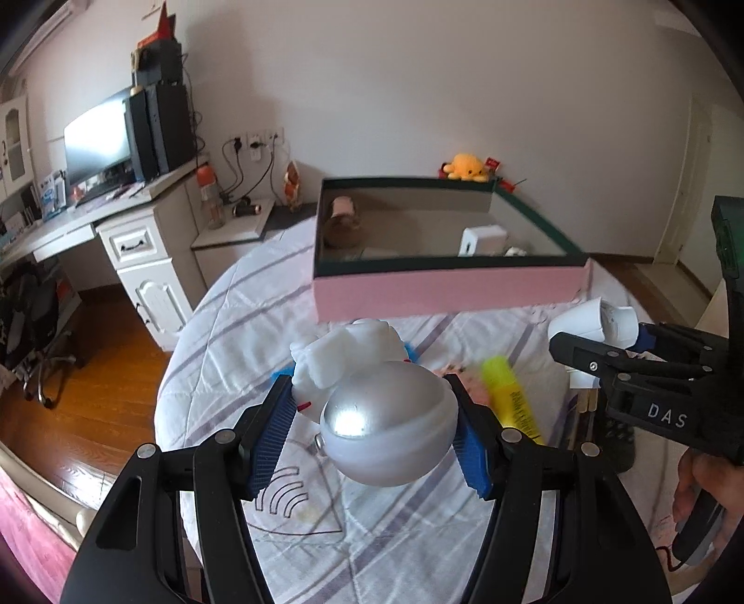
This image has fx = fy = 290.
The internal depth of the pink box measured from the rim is 0.05 m.
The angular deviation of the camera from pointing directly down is 51°.
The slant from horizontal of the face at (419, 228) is 2°.
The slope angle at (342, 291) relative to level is 89°.
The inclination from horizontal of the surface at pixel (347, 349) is 14°.
